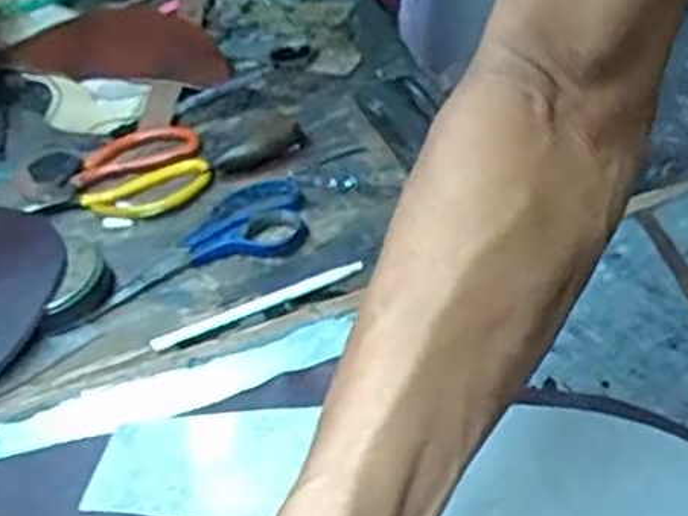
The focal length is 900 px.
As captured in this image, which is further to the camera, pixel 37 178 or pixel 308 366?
pixel 37 178

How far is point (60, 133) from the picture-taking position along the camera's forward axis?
0.806m

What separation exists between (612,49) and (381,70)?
0.508 m

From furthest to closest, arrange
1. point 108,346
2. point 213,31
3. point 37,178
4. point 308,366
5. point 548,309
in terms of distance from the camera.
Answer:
point 213,31
point 37,178
point 108,346
point 308,366
point 548,309

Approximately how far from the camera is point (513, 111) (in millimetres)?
328

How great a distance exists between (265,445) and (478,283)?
0.670ft

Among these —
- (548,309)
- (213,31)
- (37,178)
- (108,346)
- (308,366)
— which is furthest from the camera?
(213,31)

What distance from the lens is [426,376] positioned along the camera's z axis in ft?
0.999

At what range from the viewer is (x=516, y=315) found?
1.046 ft

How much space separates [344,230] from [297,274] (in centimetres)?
5.2

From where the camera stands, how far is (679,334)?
0.478 metres

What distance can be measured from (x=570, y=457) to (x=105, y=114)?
56.0 centimetres

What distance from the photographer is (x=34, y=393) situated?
559 millimetres

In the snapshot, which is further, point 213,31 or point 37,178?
point 213,31

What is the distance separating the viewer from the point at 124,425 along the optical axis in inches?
19.76

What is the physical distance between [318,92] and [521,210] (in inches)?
18.89

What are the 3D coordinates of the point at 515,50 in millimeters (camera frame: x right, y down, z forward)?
(61, -72, 323)

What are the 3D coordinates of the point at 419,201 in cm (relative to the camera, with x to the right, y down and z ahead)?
(2.8, -2.0, 32.8)

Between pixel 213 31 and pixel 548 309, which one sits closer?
pixel 548 309

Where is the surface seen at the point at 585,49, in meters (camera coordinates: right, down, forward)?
(0.083, -0.071, 0.312)

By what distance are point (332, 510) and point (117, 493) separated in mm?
227

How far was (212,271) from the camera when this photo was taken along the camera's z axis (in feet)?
2.054

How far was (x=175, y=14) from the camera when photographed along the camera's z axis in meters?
0.942
